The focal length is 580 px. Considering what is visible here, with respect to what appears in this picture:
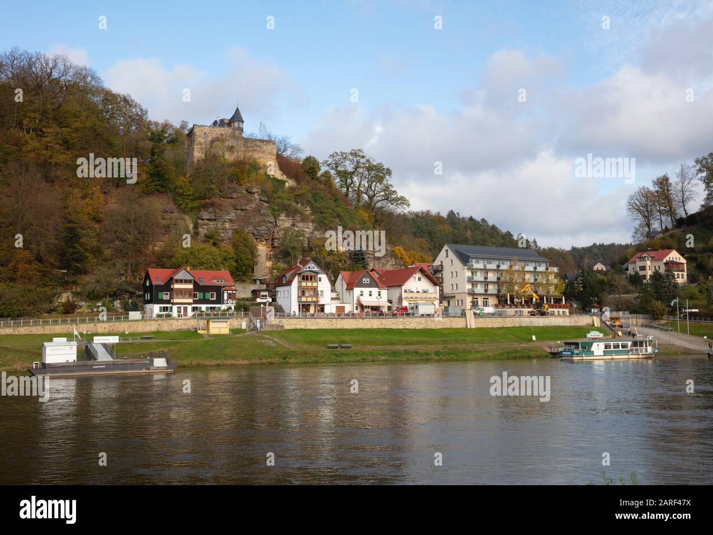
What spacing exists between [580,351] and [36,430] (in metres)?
55.8

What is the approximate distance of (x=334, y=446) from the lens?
23.6m

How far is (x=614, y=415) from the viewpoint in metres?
30.5

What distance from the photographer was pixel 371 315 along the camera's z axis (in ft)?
250

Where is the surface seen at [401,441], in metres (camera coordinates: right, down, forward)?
(1.92, 7.36, 24.52)

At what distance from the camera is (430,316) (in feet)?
256

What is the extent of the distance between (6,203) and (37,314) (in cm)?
1623

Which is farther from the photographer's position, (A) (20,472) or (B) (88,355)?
(B) (88,355)

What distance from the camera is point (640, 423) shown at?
28470 millimetres

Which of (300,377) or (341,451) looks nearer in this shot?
(341,451)

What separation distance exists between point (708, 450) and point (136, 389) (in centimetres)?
3371

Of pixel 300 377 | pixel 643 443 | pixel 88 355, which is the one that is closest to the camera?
pixel 643 443

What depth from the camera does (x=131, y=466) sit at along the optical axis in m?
20.6

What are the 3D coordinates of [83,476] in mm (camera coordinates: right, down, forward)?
(-9124, 6972, 19337)

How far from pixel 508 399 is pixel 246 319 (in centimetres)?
4044

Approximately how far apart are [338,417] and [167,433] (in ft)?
27.6

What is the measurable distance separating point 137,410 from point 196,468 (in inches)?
515

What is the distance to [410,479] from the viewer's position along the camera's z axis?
62.1 ft

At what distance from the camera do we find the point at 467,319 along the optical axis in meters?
78.3

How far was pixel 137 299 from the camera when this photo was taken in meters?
78.0

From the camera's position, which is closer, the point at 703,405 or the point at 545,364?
the point at 703,405

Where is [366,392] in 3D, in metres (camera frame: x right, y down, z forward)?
(0.62, 8.18, 37.94)

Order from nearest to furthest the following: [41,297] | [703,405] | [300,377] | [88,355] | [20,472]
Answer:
[20,472] → [703,405] → [300,377] → [88,355] → [41,297]
